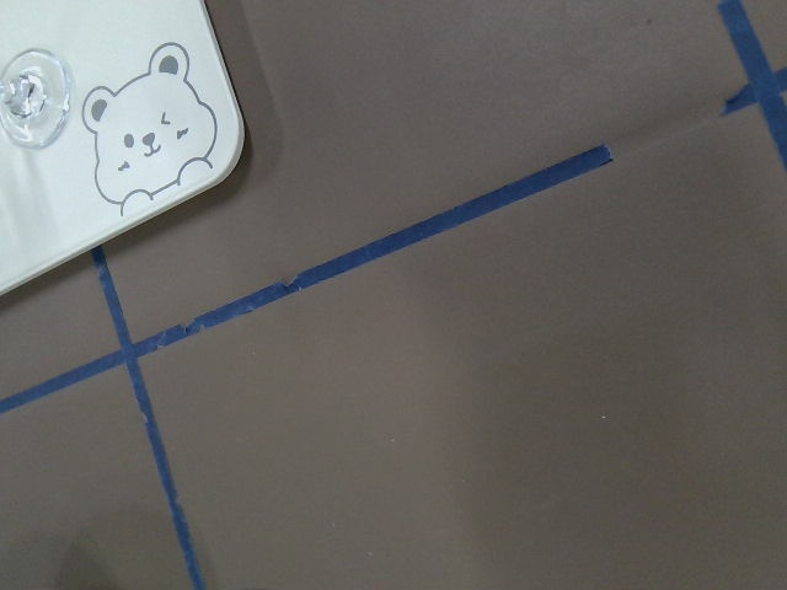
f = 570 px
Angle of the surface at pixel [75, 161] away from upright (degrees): 89
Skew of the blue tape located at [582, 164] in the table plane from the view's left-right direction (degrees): 20
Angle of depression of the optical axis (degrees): 71
